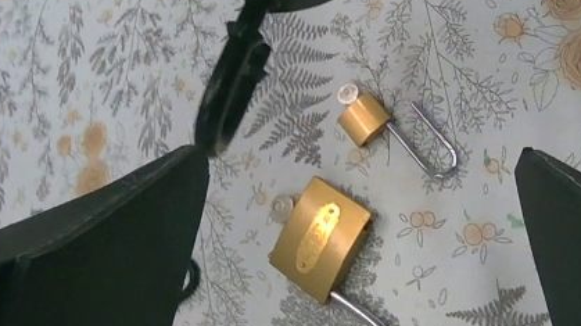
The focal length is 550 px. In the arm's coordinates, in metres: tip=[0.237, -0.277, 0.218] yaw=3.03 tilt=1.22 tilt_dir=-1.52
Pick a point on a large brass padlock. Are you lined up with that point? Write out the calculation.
Large brass padlock: at (319, 236)
Going straight down, the gripper lands at: (504, 220)
Gap right in the picture ≈ -0.115 m
Gap up in the picture ≈ -0.008 m
Picture right, in the arm's axes = (cos(yaw), sin(yaw)) = (cos(3.03), sin(3.03)) = (-0.994, 0.111)
Picture up, in the arm's axes = (-sin(yaw), cos(yaw)) = (-0.111, -0.994)
Move = gap right · picture right + gap up · picture up = -0.115 · (-0.994, 0.111) + (-0.008) · (-0.111, -0.994) = (0.115, -0.005) m
Target = tip + move = (0.237, -0.277) + (0.115, -0.005) = (0.352, -0.282) m
Length of the move = √(0.115² + (-0.005)²) = 0.115 m
Lined up (within 0.02 m)? 0.115 ≥ 0.02, so no
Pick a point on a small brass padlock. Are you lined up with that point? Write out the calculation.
Small brass padlock: at (363, 122)
Going straight down, the gripper lands at: (504, 220)
Gap right in the picture ≈ -0.086 m
Gap up in the picture ≈ 0.066 m
Picture right, in the arm's axes = (cos(yaw), sin(yaw)) = (cos(3.03), sin(3.03)) = (-0.994, 0.111)
Picture up, in the arm's axes = (-sin(yaw), cos(yaw)) = (-0.111, -0.994)
Move = gap right · picture right + gap up · picture up = -0.086 · (-0.994, 0.111) + 0.066 · (-0.111, -0.994) = (0.078, -0.075) m
Target = tip + move = (0.237, -0.277) + (0.078, -0.075) = (0.315, -0.352) m
Length of the move = √(0.078² + (-0.075)²) = 0.108 m
Lined up (within 0.02 m)? 0.108 ≥ 0.02, so no
